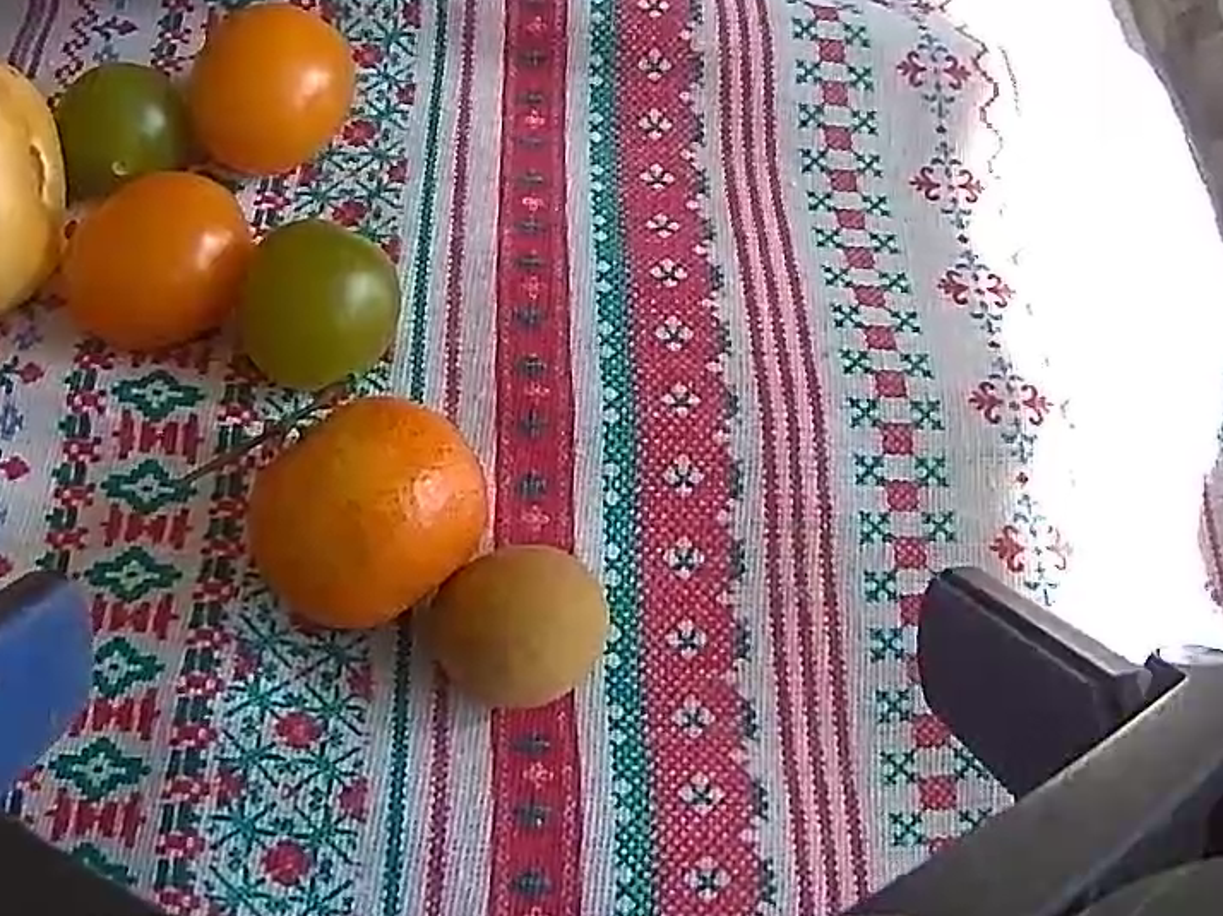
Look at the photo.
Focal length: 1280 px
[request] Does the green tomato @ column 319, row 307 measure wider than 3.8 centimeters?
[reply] no
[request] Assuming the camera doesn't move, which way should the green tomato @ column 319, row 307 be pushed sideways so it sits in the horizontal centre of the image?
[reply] right
